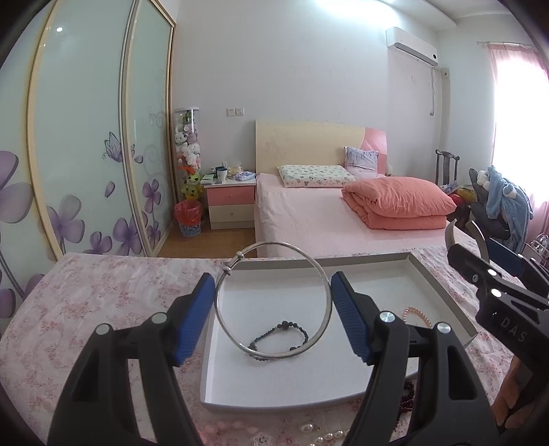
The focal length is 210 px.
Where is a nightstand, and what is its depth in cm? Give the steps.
Location: (231, 200)
Opposite edges: (229, 179), (231, 228)
Apparent size = sqrt((231 - 229)^2 + (228 - 179)^2) = 49 px
Real size ≈ 46.4 cm
Depth = focal length * real size / apparent size = 210 * 46.4 / 49 = 198.9 cm
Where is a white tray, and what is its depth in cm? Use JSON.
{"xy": [264, 293], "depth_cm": 29.0}
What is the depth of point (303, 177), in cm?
173.3
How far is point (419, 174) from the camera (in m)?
2.405
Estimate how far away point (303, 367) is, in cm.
18.6
